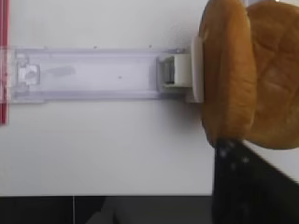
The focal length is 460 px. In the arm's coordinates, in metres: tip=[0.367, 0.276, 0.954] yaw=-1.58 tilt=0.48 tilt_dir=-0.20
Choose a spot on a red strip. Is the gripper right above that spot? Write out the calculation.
Red strip: at (0, 4)
Where the gripper would land: (73, 135)
Gap right in the picture ≈ -0.050 m
Gap up in the picture ≈ 0.090 m
Picture right, in the arm's axes = (cos(yaw), sin(yaw)) = (cos(-1.58), sin(-1.58)) = (-0.009, -1.000)
Picture up, in the arm's axes = (-sin(yaw), cos(yaw)) = (1.000, -0.009)
Move = gap right × picture right + gap up × picture up = -0.050 × (-0.009, -1.000) + 0.090 × (1.000, -0.009) = (0.090, 0.049) m
Goal = tip + move = (0.367, 0.276) + (0.090, 0.049) = (0.457, 0.325) m
Length of the move = √(0.090² + 0.049²) = 0.102 m
Lined up (within 0.02 m)? 0.102 ≥ 0.02, so no
